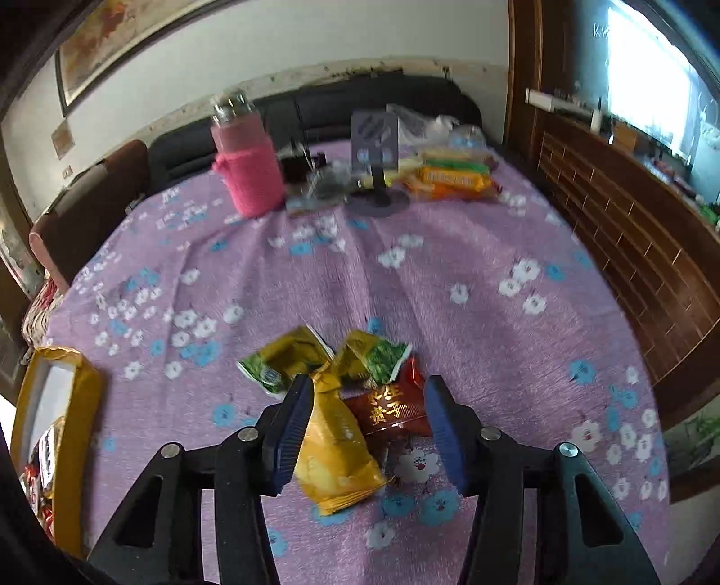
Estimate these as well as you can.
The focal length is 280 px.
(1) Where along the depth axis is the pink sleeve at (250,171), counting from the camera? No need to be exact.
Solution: Approx. 304 millimetres
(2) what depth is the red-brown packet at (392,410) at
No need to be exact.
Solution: Approx. 145 millimetres
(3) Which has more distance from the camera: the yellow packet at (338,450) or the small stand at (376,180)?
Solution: The small stand
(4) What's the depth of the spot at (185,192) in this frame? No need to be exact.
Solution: Approx. 493 millimetres
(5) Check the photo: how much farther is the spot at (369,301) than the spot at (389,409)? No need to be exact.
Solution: Approx. 94 millimetres
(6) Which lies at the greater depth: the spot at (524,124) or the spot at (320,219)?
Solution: The spot at (524,124)
